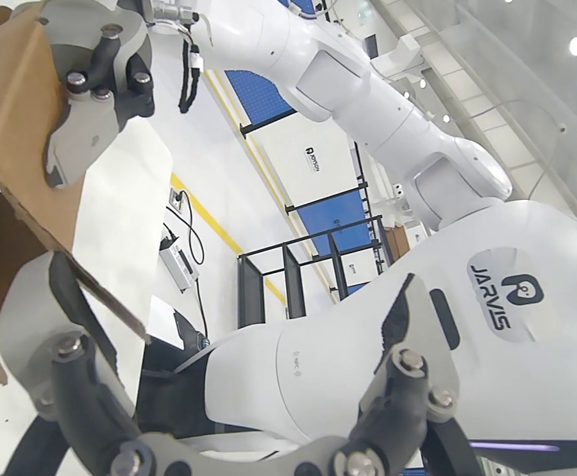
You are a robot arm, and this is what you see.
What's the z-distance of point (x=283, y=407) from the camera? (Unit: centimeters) 47.3
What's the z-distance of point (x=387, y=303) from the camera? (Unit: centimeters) 43.2
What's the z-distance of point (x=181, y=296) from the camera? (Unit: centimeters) 154.6
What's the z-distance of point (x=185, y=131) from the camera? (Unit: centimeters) 214.4
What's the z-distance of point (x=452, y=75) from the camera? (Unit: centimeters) 483.7
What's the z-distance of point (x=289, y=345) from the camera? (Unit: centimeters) 51.1
